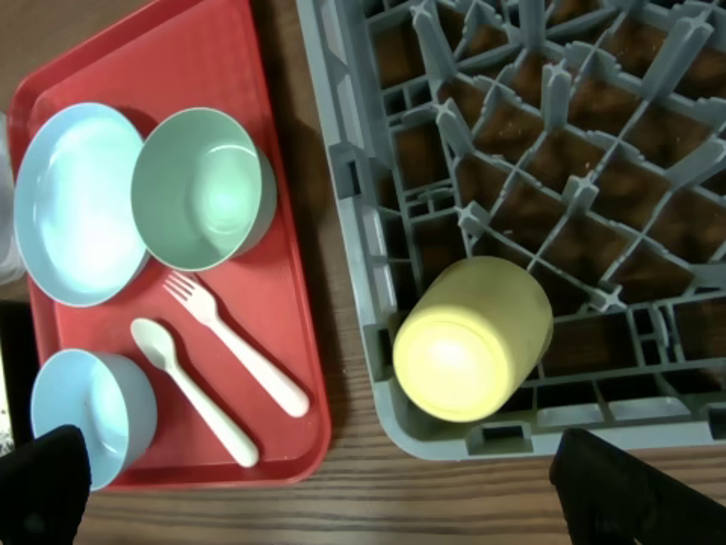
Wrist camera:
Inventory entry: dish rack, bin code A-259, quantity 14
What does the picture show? A top-down view of a wooden surface with a tray of pastel dishes and utensils beside a grey plastic rack holding a yellow cup.
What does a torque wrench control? How tightly a fastener is turned.
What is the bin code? A-259
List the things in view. A red tray, a light blue dish, a green cup or bowl, a light blue cup, a white fork and spoon, a yellow cup, a grey rack and dark gripper tips.
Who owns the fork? The photo can't show that.
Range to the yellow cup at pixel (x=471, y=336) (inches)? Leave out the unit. 8.8
